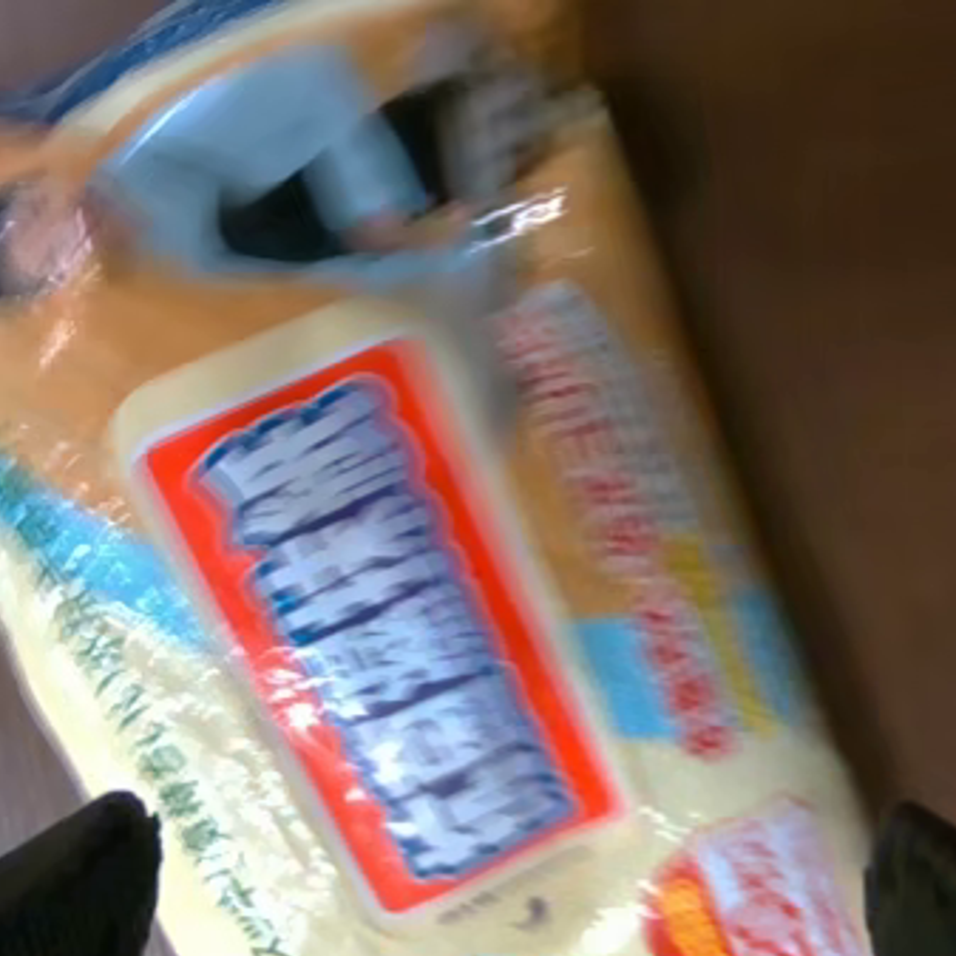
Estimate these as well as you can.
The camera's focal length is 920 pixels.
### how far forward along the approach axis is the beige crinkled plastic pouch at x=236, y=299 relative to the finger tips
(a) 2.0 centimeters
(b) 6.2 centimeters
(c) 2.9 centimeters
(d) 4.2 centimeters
(b)

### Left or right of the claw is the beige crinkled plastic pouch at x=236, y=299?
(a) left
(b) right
(a)

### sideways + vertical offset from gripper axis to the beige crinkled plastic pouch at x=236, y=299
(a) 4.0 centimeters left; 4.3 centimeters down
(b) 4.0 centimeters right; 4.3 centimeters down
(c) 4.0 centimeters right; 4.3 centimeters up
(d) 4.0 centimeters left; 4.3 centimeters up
(d)

